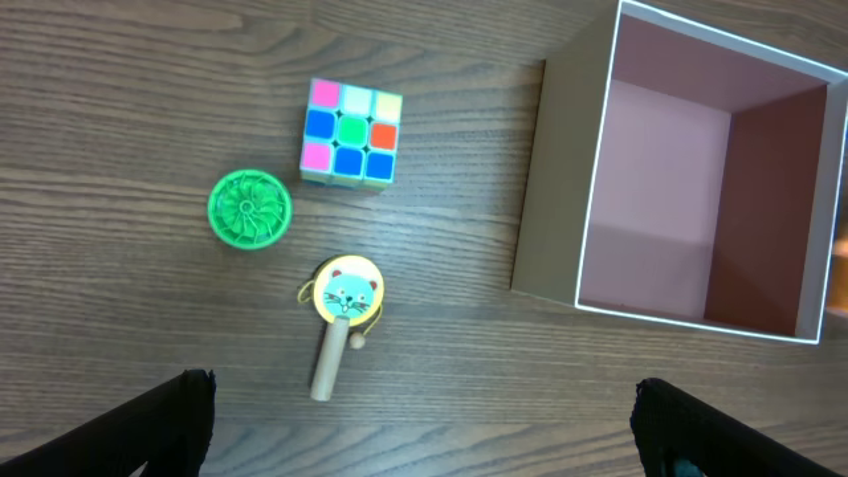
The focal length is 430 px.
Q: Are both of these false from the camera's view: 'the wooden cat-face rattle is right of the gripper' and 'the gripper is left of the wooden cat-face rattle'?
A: yes
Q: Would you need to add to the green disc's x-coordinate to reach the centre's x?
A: yes
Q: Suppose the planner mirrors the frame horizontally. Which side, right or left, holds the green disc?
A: right
